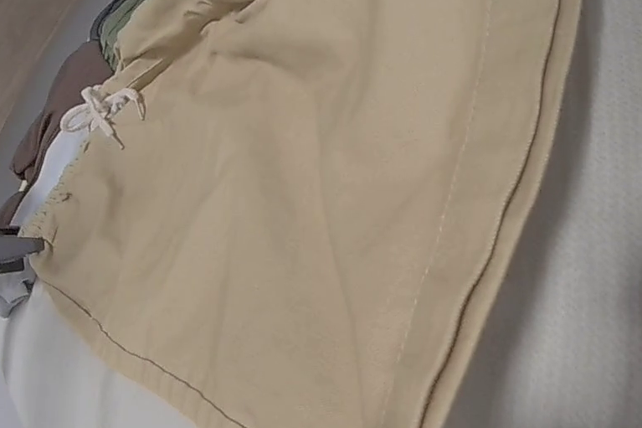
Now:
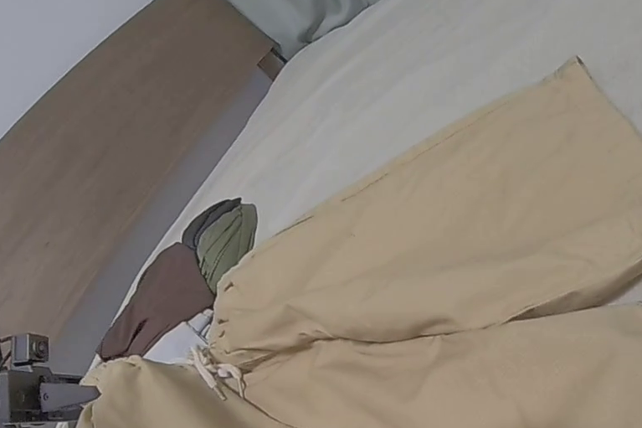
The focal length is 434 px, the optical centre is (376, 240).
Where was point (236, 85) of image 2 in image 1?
out of view
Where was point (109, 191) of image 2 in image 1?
[19, 20]
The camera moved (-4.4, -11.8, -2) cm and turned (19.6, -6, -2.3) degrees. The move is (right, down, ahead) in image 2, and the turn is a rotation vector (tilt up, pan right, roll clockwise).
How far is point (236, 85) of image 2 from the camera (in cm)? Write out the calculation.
Same point in image 1: out of view, so can't triangulate
Estimated depth ≈ 132.5 cm
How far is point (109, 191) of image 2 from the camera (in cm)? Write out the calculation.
Same point in image 1: (19, 20)
Lens distortion: too large to triangulate
Estimated depth ≈ 100.9 cm
